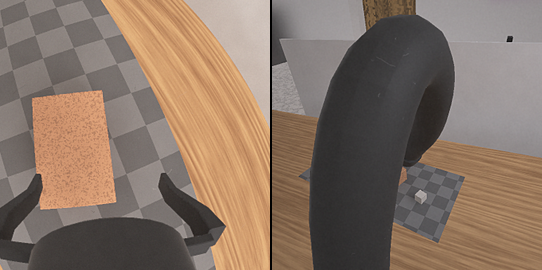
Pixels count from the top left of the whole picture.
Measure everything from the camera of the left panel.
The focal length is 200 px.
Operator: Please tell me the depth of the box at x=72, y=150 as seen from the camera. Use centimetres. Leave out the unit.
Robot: 16.4
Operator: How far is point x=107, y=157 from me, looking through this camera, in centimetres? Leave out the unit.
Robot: 17.0
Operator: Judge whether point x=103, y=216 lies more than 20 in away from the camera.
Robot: Nope
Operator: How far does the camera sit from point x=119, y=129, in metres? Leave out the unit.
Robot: 0.224
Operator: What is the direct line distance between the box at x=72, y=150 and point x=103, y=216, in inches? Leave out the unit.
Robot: 3.4
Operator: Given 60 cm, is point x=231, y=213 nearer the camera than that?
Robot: Yep
